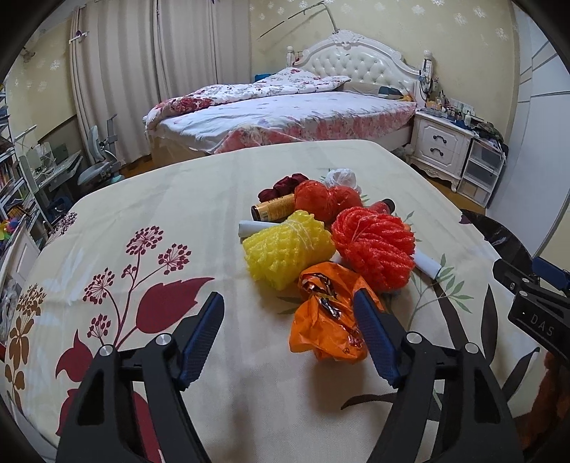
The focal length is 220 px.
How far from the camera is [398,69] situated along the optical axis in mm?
1433

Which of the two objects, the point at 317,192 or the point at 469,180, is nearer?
the point at 317,192

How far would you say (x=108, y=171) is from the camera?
4.807ft

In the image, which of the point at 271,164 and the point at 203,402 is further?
the point at 271,164

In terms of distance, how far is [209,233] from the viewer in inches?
9.26

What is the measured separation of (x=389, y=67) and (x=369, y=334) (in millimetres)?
2417

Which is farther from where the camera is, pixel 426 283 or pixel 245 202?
pixel 245 202

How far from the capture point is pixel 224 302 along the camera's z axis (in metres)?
0.170

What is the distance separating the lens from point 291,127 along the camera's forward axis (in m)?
0.679

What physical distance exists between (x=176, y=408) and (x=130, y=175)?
2.779m

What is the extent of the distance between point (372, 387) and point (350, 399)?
0.017 meters

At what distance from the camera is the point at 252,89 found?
1245 millimetres

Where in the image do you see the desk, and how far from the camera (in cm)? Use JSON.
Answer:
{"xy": [160, 221], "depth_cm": 25.8}

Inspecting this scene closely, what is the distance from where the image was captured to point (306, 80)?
186.9 cm

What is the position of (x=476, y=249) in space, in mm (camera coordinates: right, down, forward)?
(230, 12, 193)

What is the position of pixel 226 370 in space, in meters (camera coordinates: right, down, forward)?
(-0.043, 0.092, 0.128)

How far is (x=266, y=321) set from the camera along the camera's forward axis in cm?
15.8

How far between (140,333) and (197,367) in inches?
4.62
